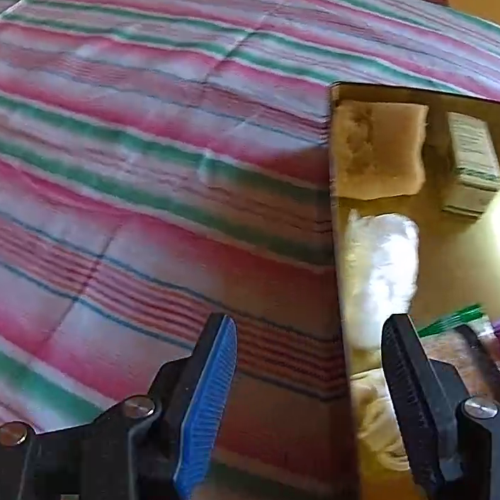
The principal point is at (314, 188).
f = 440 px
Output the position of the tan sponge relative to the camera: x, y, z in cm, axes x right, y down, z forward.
(4.5, -3.3, 26.4)
